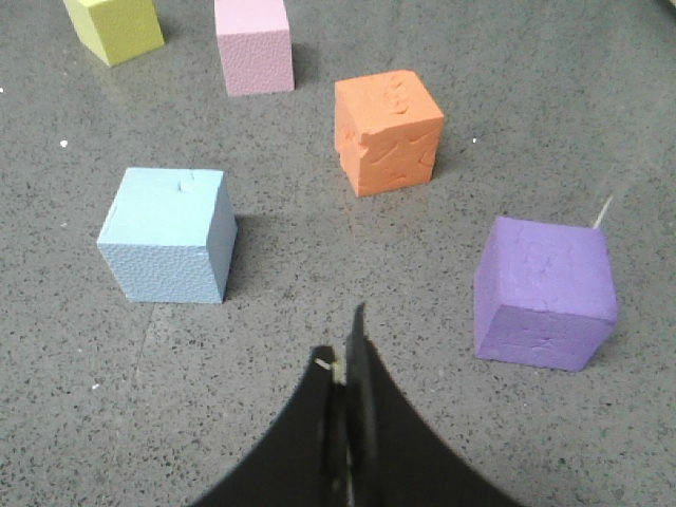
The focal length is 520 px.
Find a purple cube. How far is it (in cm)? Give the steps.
Position in the image: (545, 303)
Edges: (474, 285), (616, 304)
Size in pixels = √((616 - 474)² + (304 - 285)²) = 143 px
Physical size ≈ 7.8 cm
Depth = focal length · physical size / size in pixels = 520 · 7.8 / 143 = 28.4 cm
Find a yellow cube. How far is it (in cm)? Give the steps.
Position in the image: (120, 31)
Edges: (77, 33), (161, 33)
Size in pixels = 161 - 77 = 84 px
Physical size ≈ 7.8 cm
Depth = focal length · physical size / size in pixels = 520 · 7.8 / 84 = 48.3 cm
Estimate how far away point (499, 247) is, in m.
0.28
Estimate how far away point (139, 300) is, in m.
0.33
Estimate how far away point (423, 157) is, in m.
0.37
